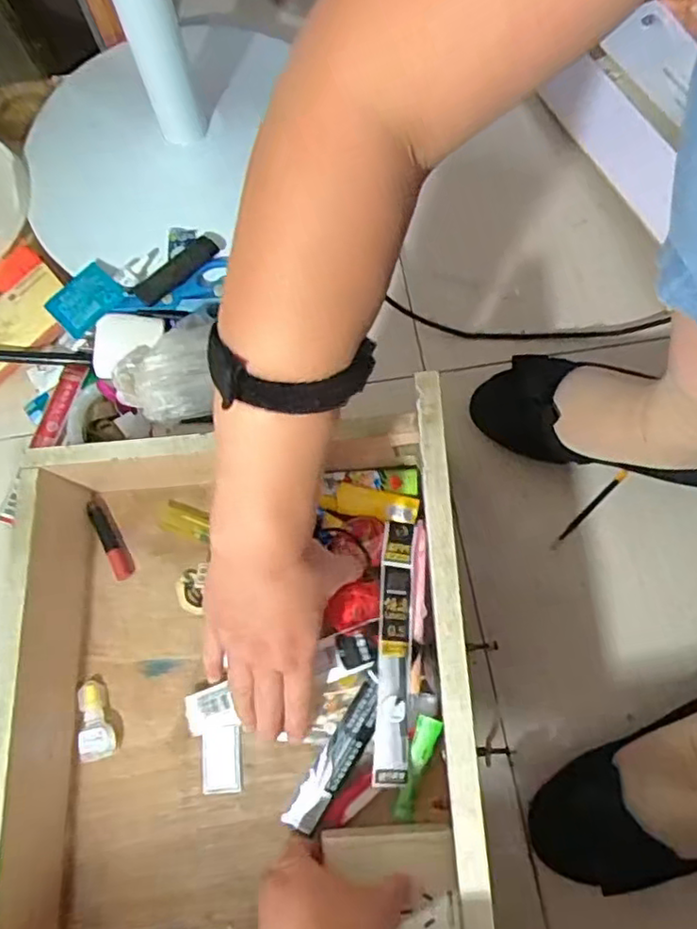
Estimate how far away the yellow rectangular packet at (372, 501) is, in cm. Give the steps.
Edge pixels: (335, 496), (418, 514)
Real size ≈ 6.7 cm
Size in the image = sqrt((418 - 335)^2 + (514 - 496)^2) = 85 px
Focal length ≈ 620 px
Distance = focal length * real size / size in the image = 620 * 6.7 / 85 = 48.9 cm
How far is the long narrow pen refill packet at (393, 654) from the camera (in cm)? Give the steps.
Edge pixels: (396, 523), (389, 787)
Real size ≈ 18.7 cm
Size in the image = sqrt((396 - 389)^2 + (787 - 523)^2) = 264 px
Distance = focal length * real size / size in the image = 620 * 18.7 / 264 = 43.9 cm
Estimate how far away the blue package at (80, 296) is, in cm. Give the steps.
Edge pixels: (58, 323), (112, 274)
Real size ≈ 6.4 cm
Size in the image = sqrt((112 - 58)^2 + (323 - 274)^2) = 73 px
Distance = focal length * real size / size in the image = 620 * 6.4 / 73 = 54.4 cm
